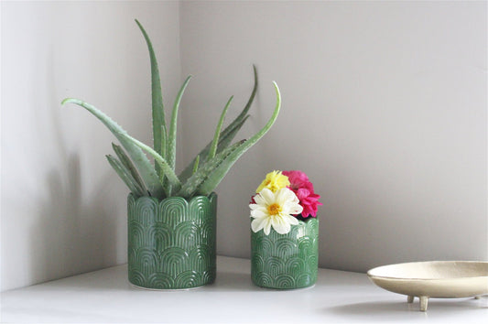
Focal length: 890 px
The camera depth at the gold dish near <433, 279> is 1.09m.
The spiky succulent leaf near <156, 98> and the gold dish near <433, 279> sit about 0.49m from each other.
The distance from the camera to the potted aloe plant near <172, 194> is 1.25m.
From the lens, the green ceramic planter near <171, 242> is about 1.23m away.
In camera coordinates, the spiky succulent leaf near <156, 98> has a depth of 1.31m.
